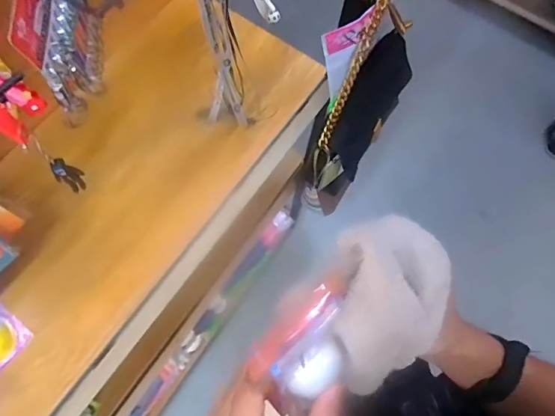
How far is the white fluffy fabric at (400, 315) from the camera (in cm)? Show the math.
Edge pixels: (382, 216), (375, 390)
Real size ≈ 11.2 cm
Size in pixels = sqrt((382 - 375)^2 + (390 - 216)^2) = 174 px
Focal length ≈ 420 px
Distance from the camera = focal length * real size / size in pixels = 420 * 11.2 / 174 = 27.0 cm
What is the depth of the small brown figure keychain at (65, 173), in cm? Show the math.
Edge pixels: (49, 163), (86, 187)
Real size ≈ 5.2 cm
Size in pixels = sqrt((86 - 49)^2 + (187 - 163)^2) = 44 px
Distance from the camera = focal length * real size / size in pixels = 420 * 5.2 / 44 = 49.6 cm
